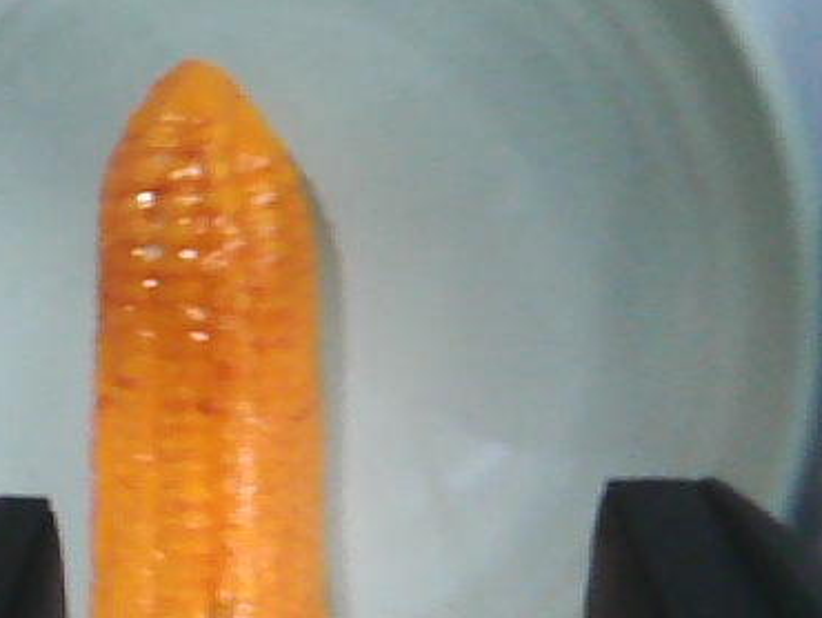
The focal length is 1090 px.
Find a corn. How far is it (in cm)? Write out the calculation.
Pixel: (209, 543)
Edges: (94, 443), (323, 443)
Size in the image = 323 − 94 = 229 px
True size ≈ 3.9 cm
Depth = focal length × true size / size in the image = 1090 × 3.9 / 229 = 18.6 cm
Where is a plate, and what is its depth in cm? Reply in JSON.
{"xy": [594, 207], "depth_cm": 19.1}
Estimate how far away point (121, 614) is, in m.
0.18
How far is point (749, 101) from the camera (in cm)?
16.2
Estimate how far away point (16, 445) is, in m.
0.23
